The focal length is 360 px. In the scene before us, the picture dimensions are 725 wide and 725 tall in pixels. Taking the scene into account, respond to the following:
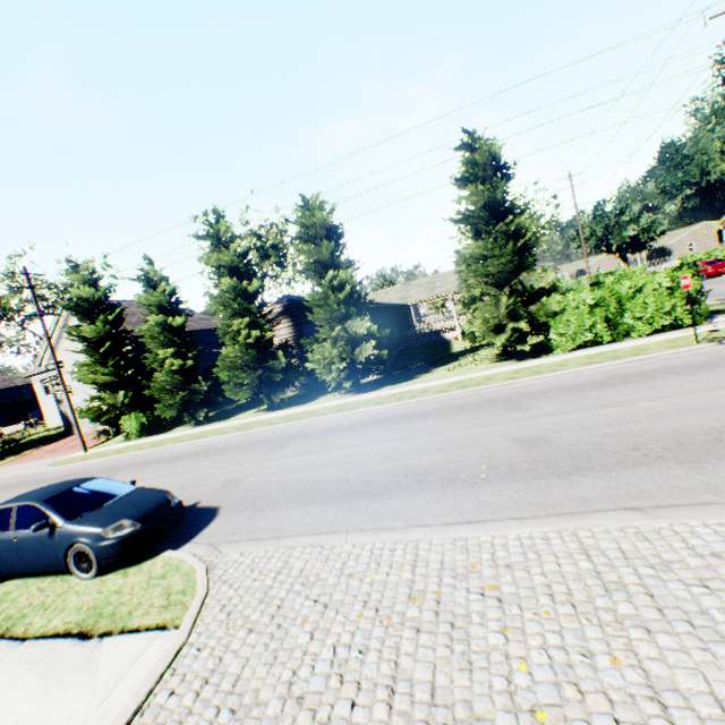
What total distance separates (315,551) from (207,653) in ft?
6.36

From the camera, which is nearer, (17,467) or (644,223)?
(17,467)

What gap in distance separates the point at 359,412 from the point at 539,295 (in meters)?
10.2

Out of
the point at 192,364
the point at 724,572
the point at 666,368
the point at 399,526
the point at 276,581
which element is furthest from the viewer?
the point at 192,364

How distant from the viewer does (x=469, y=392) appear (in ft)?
45.3

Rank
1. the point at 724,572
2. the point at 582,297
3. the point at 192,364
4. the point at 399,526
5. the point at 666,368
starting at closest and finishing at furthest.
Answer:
the point at 724,572 < the point at 399,526 < the point at 666,368 < the point at 582,297 < the point at 192,364

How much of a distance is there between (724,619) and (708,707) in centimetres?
90

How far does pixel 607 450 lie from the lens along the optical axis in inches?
266

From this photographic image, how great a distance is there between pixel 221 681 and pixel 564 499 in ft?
16.8

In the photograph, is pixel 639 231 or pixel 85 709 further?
pixel 639 231

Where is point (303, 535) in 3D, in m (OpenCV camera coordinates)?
(-1.07, 3.10, 6.50)

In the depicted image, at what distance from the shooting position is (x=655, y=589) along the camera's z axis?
3637 millimetres

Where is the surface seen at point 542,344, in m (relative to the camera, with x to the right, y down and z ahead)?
(9.81, -0.96, 19.81)

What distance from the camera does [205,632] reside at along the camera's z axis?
184 inches

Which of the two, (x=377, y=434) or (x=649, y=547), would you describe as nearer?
(x=649, y=547)

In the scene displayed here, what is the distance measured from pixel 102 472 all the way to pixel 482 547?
17564 millimetres

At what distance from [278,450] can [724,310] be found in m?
20.1

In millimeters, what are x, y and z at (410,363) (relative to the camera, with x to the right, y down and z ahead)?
(3490, 41, 26281)

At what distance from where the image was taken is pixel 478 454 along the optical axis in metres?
8.01

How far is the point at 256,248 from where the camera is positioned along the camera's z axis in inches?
1641

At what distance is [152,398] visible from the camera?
24.9 meters

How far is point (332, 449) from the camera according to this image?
11086 mm

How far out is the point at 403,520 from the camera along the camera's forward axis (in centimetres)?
614
